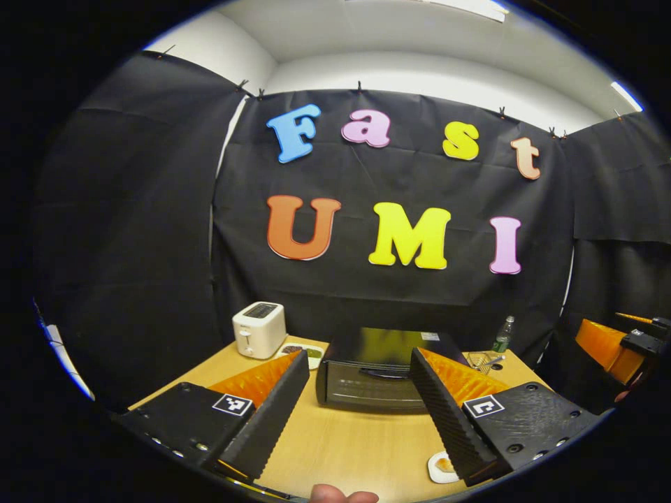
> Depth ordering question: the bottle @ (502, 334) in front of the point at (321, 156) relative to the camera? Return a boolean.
True
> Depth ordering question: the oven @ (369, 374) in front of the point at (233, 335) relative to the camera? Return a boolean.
True
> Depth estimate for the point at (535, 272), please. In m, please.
0.691m.
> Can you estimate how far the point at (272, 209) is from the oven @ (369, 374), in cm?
77.7cm.
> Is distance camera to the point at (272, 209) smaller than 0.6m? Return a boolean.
False
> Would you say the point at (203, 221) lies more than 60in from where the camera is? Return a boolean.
False
